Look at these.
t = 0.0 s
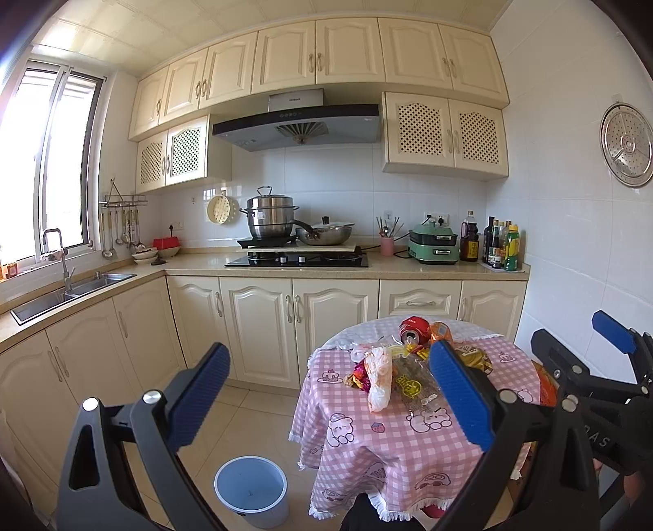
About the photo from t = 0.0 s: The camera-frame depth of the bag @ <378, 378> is 424 millimeters.
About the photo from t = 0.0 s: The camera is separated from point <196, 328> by 1349 millimeters.
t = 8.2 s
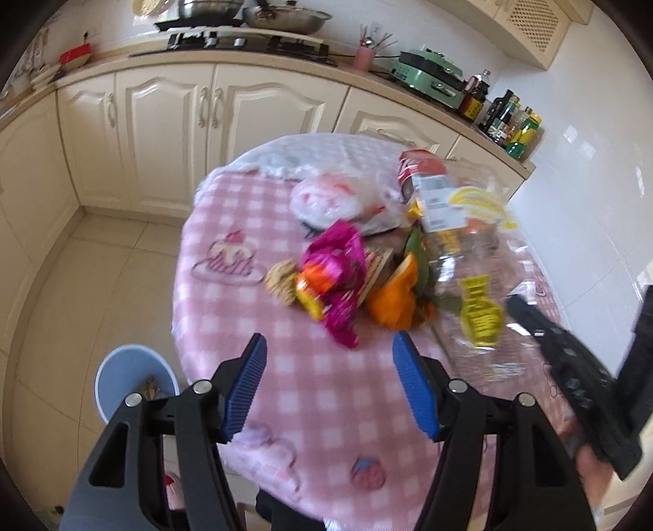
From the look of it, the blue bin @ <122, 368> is 470 millimeters from the camera.
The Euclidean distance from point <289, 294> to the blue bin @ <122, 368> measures 656 millimeters.
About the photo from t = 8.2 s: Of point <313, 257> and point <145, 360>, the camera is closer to point <313, 257>.
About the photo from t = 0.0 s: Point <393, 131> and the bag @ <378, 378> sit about 1258 millimeters from each other.
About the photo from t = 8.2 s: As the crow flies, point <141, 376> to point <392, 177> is 816 millimeters.
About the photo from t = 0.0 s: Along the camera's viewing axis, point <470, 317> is 1112 millimeters out.
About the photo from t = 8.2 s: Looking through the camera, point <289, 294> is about 170 millimeters away.
